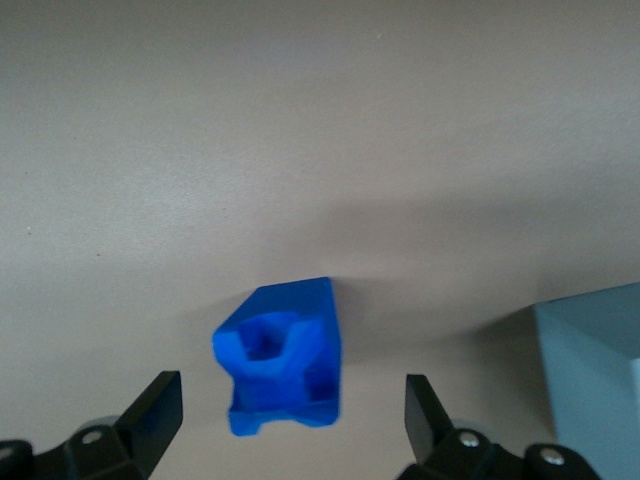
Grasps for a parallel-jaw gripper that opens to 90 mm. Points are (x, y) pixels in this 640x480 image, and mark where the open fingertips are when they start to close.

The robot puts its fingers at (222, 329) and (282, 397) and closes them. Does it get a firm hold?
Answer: No

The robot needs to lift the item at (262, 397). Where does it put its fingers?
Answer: [[215, 290], [354, 411]]

